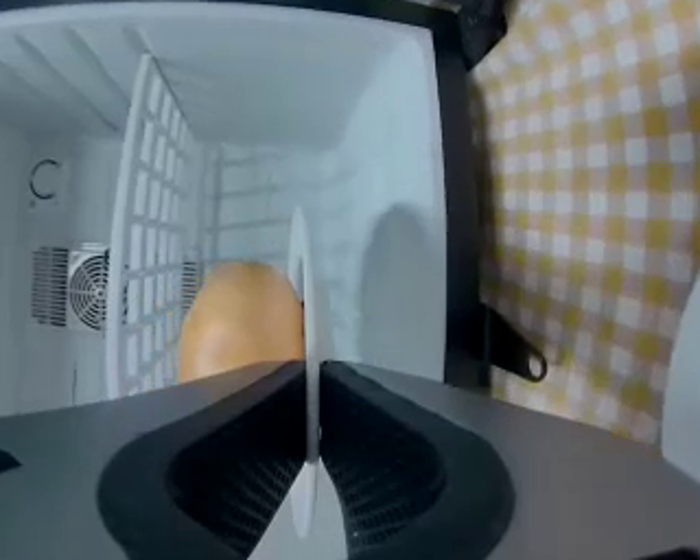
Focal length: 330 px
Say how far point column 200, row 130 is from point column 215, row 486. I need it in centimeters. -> 31.4 cm
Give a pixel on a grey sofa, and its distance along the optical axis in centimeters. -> not in frame
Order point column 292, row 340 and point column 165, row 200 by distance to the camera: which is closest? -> point column 292, row 340
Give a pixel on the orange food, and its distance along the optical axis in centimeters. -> column 235, row 322, 12.9 cm
